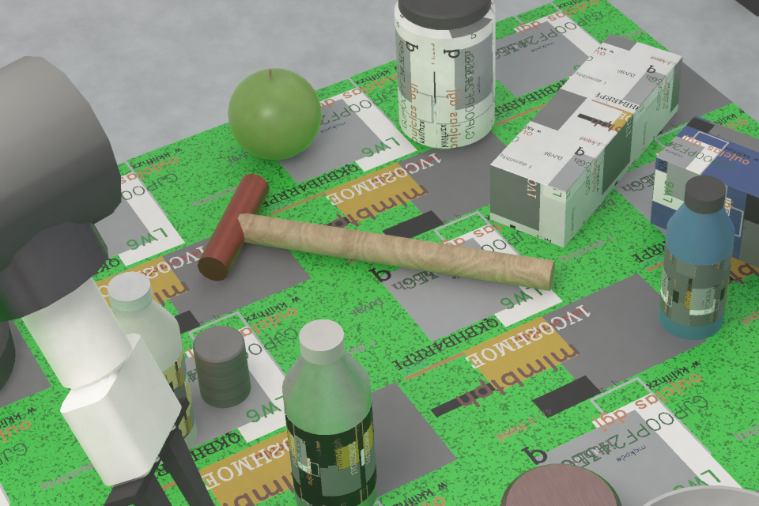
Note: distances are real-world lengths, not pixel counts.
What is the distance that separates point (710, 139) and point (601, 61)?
0.15 m

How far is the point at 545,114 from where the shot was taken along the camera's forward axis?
144.8 centimetres

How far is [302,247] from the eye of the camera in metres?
1.41

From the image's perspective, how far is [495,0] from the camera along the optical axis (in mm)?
3075

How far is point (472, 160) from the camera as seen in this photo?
1.50 metres

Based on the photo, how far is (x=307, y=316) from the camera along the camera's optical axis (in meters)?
1.37

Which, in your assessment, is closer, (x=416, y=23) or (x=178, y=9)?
(x=416, y=23)

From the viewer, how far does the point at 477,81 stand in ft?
4.83

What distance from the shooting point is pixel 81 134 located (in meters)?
0.92

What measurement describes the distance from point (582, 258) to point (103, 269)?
40.4cm

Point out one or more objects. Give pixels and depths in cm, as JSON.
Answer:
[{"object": "bottle", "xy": [696, 262], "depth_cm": 127.2}, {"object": "hammer", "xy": [356, 245], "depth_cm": 139.5}]

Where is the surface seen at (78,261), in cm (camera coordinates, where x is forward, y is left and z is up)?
(93.4, 16.8, -0.5)

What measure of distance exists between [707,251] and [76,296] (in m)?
0.52

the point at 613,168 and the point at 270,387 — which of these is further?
the point at 613,168

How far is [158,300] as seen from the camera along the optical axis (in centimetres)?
138.8

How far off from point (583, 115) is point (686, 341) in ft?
0.76

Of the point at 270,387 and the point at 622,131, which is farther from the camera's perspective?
the point at 622,131

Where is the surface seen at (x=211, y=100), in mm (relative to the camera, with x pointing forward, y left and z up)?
(2887, 289, 262)
